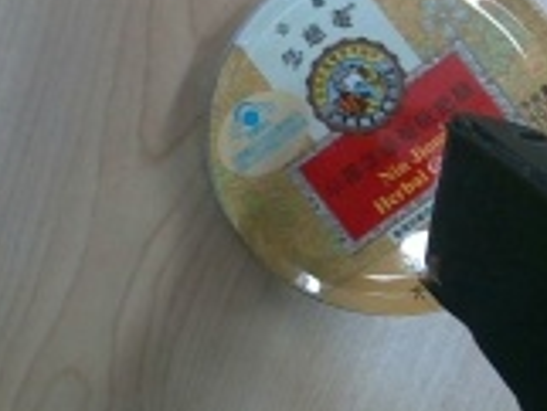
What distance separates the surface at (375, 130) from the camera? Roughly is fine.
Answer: Approx. 6 in
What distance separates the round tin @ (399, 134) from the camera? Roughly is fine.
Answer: Approx. 6 in
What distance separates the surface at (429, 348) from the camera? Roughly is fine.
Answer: Approx. 7 in
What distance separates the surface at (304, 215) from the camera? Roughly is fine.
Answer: Approx. 6 in
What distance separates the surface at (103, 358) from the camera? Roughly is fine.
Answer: Approx. 7 in
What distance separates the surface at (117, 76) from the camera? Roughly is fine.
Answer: Approx. 6 in
